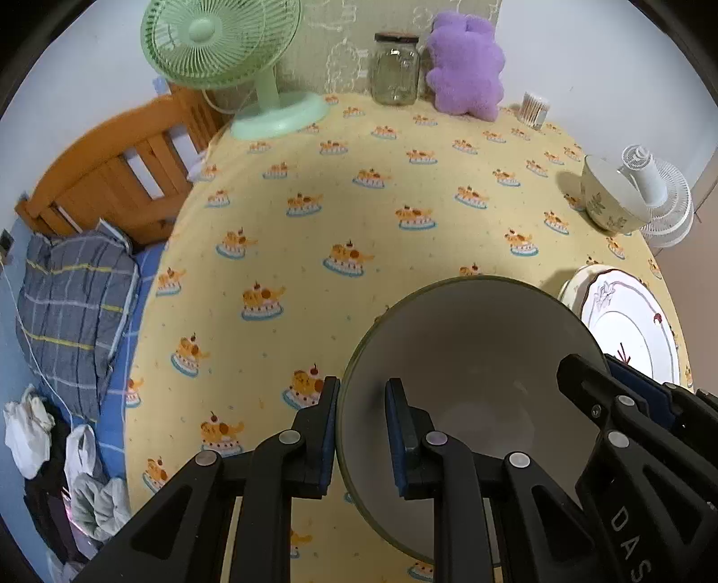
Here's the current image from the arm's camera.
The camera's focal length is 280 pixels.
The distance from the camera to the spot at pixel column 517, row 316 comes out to 4.9 in.
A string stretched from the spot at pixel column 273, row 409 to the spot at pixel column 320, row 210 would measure 7.7 in.
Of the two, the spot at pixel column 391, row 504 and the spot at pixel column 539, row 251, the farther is the spot at pixel column 539, row 251.
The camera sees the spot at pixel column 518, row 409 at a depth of 5.2 in.
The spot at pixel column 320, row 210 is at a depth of 10.5 in.
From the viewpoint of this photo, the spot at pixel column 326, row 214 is 10.4 in away.
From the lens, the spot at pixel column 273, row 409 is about 7.4 in away.
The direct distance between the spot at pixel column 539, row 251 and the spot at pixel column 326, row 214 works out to 9.0 in.
